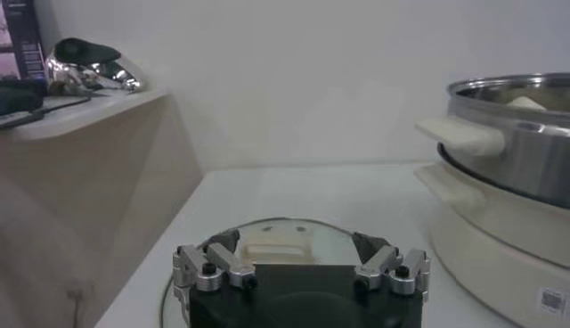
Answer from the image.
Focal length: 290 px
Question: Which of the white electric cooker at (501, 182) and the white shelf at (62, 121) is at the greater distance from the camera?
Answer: The white shelf lies farther out.

